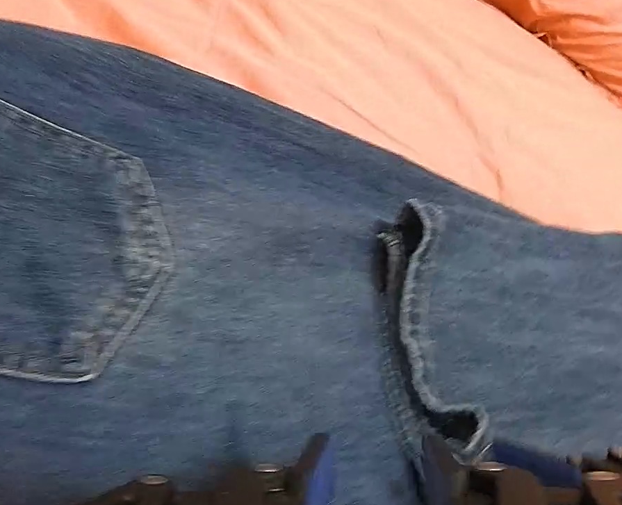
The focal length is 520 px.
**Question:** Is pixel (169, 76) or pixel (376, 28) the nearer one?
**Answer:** Pixel (169, 76), it seems.

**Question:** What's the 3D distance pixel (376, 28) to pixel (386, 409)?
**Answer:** Roughly 38.8 cm in a straight line.

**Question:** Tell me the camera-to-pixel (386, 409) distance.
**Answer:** Maybe 22.3 cm.

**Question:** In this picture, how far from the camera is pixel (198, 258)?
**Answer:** Somewhere near 21.9 cm.

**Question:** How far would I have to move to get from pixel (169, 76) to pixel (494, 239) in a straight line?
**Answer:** I get 22.4 cm.

